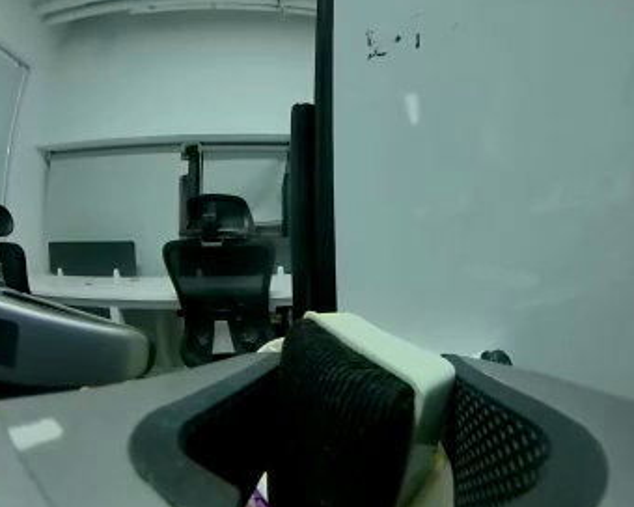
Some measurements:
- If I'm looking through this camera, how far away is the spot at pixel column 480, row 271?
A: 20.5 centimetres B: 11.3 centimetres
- B
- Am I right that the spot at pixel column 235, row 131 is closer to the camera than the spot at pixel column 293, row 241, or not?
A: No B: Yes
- A
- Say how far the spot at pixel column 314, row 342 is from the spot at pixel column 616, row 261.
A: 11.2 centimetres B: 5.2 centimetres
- A
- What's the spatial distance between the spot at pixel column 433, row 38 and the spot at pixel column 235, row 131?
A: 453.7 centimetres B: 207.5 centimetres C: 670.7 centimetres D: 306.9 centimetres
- B
